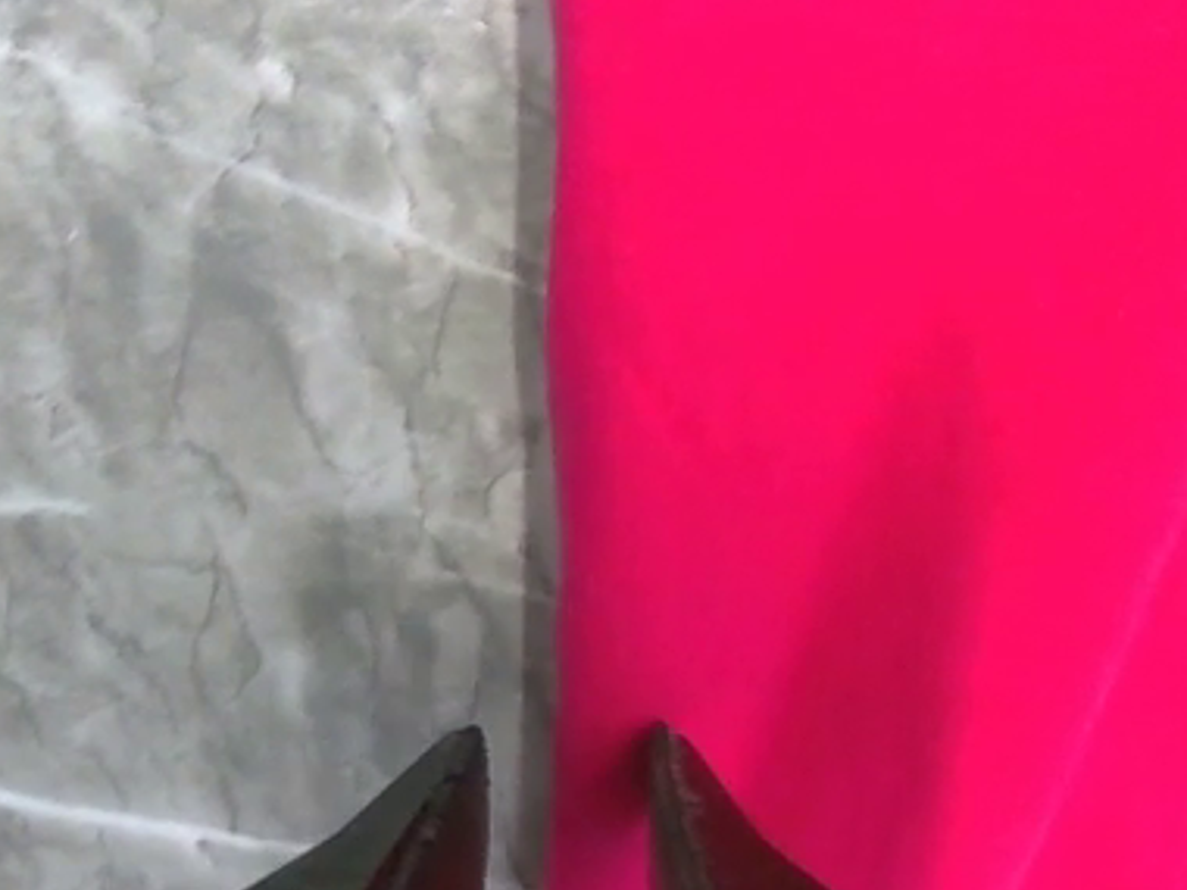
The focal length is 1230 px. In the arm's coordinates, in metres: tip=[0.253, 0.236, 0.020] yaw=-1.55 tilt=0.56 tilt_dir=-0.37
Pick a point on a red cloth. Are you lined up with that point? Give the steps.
Red cloth: at (1069, 254)
Where the gripper would land: (550, 733)
Offset right in the image ≈ 0.063 m
Offset up in the image ≈ 0.058 m
Image right, in the arm's axes = (cos(yaw), sin(yaw)) = (cos(-1.55), sin(-1.55)) = (0.021, -1.000)
Image up, in the arm's axes = (-sin(yaw), cos(yaw)) = (1.000, 0.021)
Move = offset right × image right + offset up × image up = 0.063 × (0.021, -1.000) + 0.058 × (1.000, 0.021) = (0.059, -0.062) m
New position = tip + move = (0.253, 0.236) + (0.059, -0.062) = (0.312, 0.174) m
Length of the move = √(0.059² + (-0.062)²) = 0.086 m
Lined up (within 0.02 m)? 0.086 ≥ 0.02, so no
